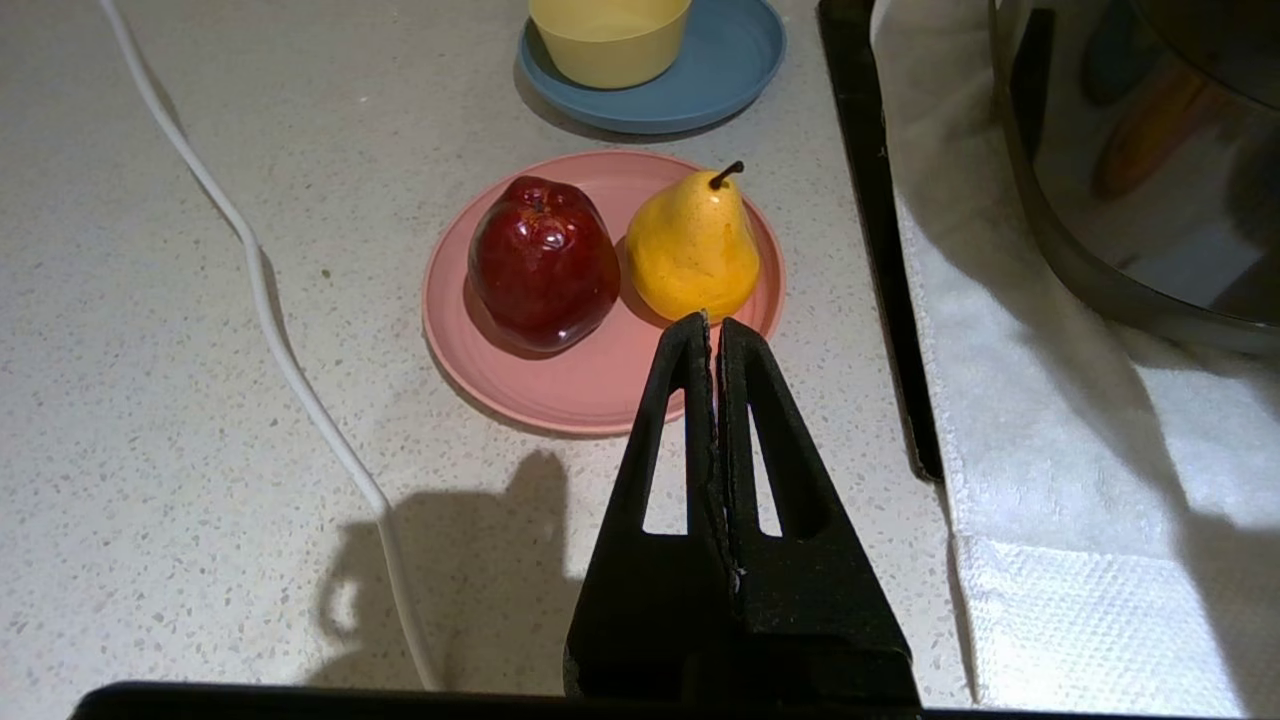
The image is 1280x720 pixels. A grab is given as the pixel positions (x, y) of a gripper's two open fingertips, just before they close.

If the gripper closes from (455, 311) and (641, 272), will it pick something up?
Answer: No

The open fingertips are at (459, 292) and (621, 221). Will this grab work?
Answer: Yes

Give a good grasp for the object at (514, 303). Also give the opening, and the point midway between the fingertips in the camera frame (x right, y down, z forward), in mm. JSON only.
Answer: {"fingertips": [[450, 283], [629, 238]], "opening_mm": 90, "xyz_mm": [-50, -52, 317]}

